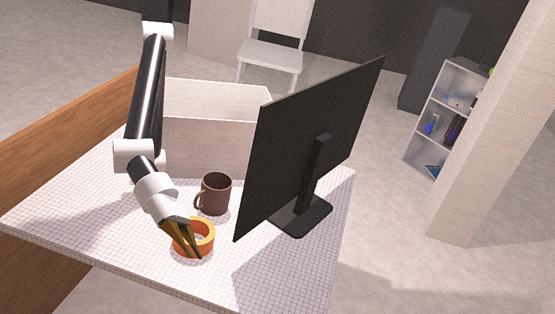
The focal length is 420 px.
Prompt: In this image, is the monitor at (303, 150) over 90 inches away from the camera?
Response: no

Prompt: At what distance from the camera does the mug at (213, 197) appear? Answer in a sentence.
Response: I'd estimate 46.0 inches.

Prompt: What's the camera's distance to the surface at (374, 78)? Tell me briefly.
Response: Looks like 51.0 inches.

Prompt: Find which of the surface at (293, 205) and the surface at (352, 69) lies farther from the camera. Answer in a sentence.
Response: The more distant is the surface at (293, 205).

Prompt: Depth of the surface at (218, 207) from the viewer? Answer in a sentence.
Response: The camera is 46.9 inches from the surface at (218, 207).

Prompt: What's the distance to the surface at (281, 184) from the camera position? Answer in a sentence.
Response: It's 43.5 inches away.

